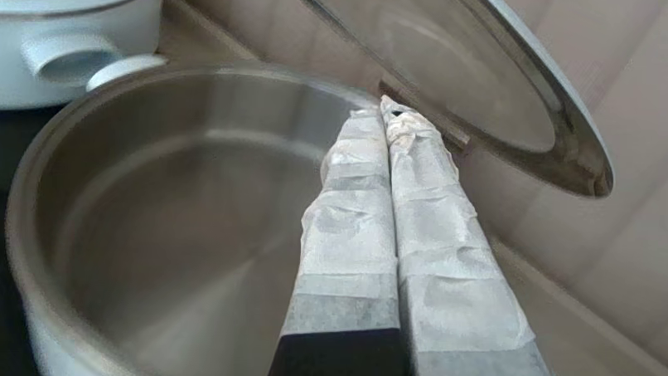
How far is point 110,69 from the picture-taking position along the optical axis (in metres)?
0.460

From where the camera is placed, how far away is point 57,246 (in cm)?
37.6

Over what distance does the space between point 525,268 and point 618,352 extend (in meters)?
0.104

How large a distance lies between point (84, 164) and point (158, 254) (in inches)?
3.52

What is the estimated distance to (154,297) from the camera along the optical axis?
41.0 centimetres

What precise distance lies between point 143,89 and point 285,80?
12.6 centimetres

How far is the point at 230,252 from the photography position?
1.478 ft

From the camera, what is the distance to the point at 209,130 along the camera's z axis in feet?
1.639

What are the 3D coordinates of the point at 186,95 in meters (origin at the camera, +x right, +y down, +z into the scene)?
(-0.130, -0.083, 0.470)

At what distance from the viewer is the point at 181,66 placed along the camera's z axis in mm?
459

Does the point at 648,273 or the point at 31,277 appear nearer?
the point at 31,277

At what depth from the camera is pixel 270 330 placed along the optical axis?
41.4cm

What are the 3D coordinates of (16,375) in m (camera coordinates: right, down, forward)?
(-0.205, 0.120, 0.355)

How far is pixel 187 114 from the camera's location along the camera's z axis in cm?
48.0

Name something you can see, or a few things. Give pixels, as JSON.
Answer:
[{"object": "raised lid", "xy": [406, 14]}]

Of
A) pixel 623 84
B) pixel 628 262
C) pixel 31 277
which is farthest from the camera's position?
pixel 628 262

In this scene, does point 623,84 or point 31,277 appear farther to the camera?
point 623,84

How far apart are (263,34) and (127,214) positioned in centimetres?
32.7
